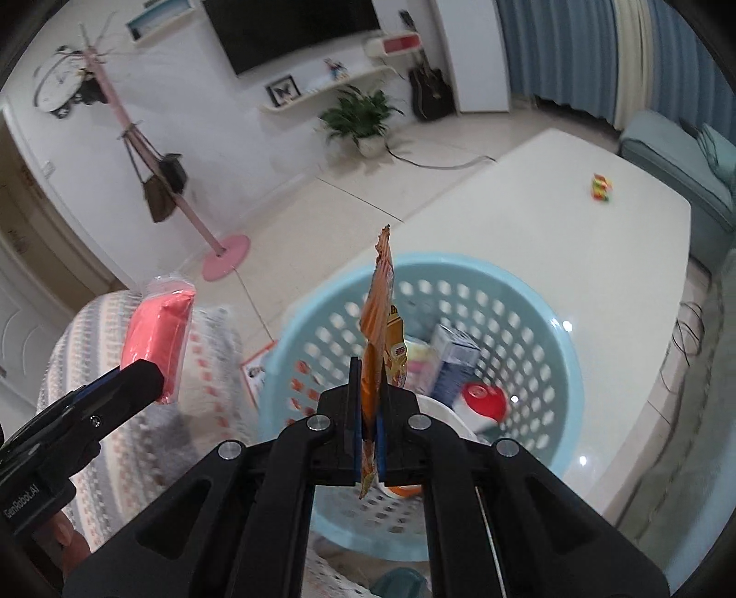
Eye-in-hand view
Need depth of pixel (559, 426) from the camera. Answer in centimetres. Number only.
15.3
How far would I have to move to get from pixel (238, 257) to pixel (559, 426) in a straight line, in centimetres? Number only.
162.4
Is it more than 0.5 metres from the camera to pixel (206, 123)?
yes
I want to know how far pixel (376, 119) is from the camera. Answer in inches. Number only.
59.5
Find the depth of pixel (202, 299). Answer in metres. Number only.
1.419
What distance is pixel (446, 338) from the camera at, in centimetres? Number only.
28.7
